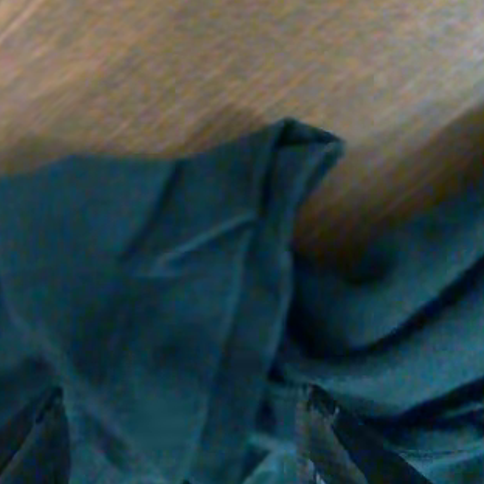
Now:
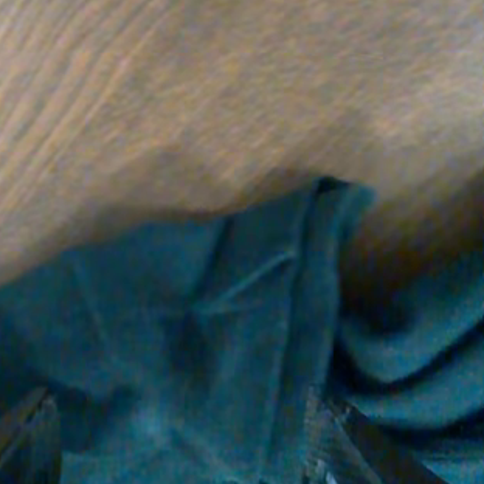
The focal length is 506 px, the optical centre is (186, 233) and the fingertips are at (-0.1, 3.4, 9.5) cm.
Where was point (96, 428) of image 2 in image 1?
out of view
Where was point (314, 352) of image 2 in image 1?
[263, 333]
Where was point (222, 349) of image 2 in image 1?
[157, 321]
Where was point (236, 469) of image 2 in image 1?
[161, 466]
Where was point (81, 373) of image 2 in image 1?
out of view
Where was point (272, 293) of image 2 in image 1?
[222, 257]
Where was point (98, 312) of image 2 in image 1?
[6, 264]
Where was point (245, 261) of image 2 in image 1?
[196, 212]
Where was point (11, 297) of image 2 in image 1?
out of view
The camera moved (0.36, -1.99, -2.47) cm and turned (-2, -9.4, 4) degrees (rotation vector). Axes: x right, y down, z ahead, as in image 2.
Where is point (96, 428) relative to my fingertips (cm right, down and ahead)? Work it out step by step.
Match in image 1: out of view, so can't triangulate
Estimated depth ≈ 16.5 cm
Right of the camera = (x − centre x) × depth / focal length = (96 − 186) × 16.5 / 506 = -2.9 cm
Down from the camera = (y − centre y) × depth / focal length = (428 − 233) × 16.5 / 506 = 6.4 cm
Offset = (right, down, depth) − fingertips = (-2.9, 6.4, 16.5) − (-0.1, 3.4, 9.5) = (-2.8, 3.0, 7.0) cm
Between the fingers? no
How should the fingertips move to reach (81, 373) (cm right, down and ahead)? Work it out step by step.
Match in image 1: out of view, so can't triangulate
Estimated depth ≈ 16.5 cm
Right of the camera = (x − centre x) × depth / focal length = (81 − 186) × 16.5 / 506 = -3.4 cm
Down from the camera = (y − centre y) × depth / focal length = (373 − 233) × 16.5 / 506 = 4.6 cm
Offset = (right, down, depth) − fingertips = (-3.4, 4.6, 16.5) − (-0.1, 3.4, 9.5) = (-3.3, 1.2, 7.0) cm
Between the fingers? no
